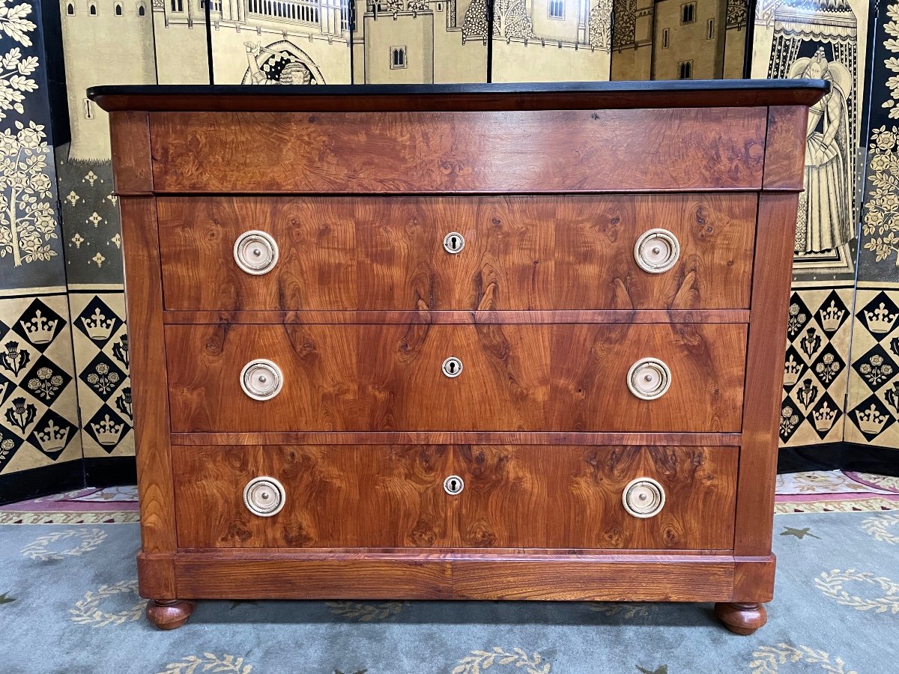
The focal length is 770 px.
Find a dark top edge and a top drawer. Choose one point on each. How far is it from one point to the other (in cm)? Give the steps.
Dark top edge: pixel (459, 95), depth ≈ 131.3 cm
Top drawer: pixel (460, 152), depth ≈ 136.0 cm
Difference across the image ≈ 8.5 cm
Depth difference = 136.0 − 131.3 = 4.7 cm
Straight-line distance = √(difference across the image² + depth difference²) = √(8.5² + 4.7²) = 9.7 cm
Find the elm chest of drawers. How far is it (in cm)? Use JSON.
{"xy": [455, 338], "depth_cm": 142.1}
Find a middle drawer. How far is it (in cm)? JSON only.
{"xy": [458, 252], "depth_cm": 139.7}
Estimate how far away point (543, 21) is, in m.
2.02
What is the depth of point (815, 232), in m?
2.17
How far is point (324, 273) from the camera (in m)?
1.41
